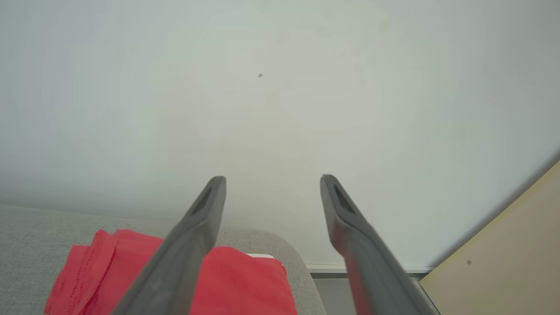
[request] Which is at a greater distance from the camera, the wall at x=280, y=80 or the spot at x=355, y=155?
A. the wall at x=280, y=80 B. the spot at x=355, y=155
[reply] B
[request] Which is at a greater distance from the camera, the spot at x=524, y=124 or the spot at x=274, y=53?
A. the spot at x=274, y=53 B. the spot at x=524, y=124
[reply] B
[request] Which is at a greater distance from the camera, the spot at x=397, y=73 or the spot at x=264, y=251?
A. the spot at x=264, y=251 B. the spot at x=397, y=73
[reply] B
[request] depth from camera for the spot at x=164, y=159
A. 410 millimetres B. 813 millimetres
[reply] A
